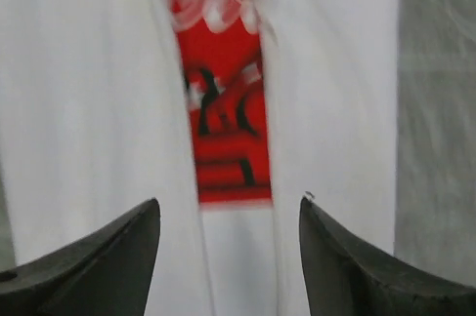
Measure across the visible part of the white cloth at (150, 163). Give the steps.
Actual span ≈ 27.0 cm
Endpoints: (2, 163), (395, 163)
Span in pixels = 395 − 2 = 393 px
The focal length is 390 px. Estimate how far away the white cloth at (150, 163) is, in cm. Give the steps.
Distance from the camera = focal length × actual span / span in pixels = 390 × 27.0 / 393 = 26.8 cm
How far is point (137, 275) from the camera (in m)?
0.116
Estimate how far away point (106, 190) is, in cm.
25.6
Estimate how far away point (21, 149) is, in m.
0.245
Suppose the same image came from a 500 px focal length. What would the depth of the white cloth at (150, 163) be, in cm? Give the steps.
Distance from the camera = focal length × actual span / span in pixels = 500 × 27.0 / 393 = 34.4 cm
